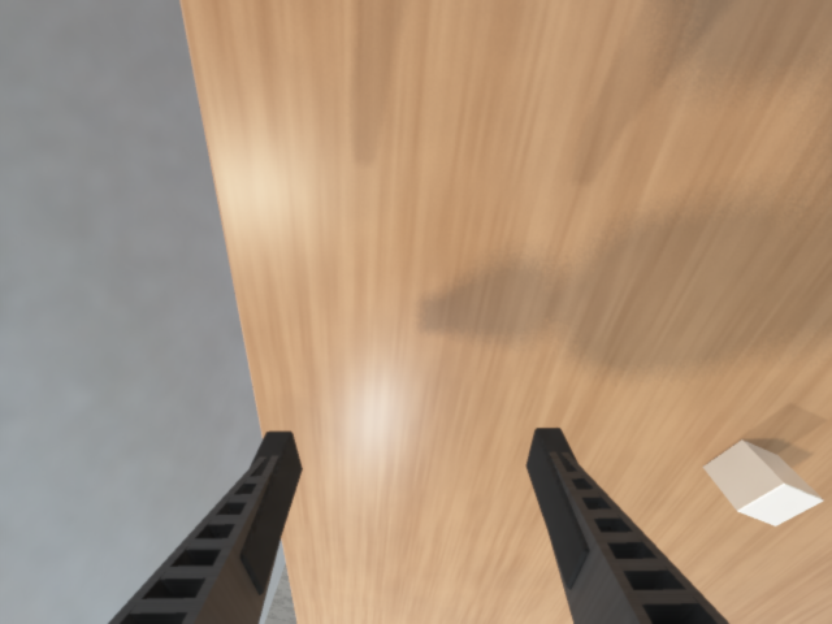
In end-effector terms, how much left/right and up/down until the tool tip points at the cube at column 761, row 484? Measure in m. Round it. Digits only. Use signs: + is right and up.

(0.17, -0.07)

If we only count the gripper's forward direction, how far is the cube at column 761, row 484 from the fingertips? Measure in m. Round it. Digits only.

0.03

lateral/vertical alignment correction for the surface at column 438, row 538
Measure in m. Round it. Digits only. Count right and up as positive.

(0.02, -0.18)

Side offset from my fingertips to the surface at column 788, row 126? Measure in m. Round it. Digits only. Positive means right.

0.12

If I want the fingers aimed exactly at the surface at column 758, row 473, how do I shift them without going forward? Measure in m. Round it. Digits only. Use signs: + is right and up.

(0.17, -0.07)

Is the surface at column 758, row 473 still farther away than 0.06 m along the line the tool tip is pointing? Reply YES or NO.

NO.

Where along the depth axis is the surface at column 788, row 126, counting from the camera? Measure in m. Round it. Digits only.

0.11

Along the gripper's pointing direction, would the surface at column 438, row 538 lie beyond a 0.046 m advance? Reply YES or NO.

YES.

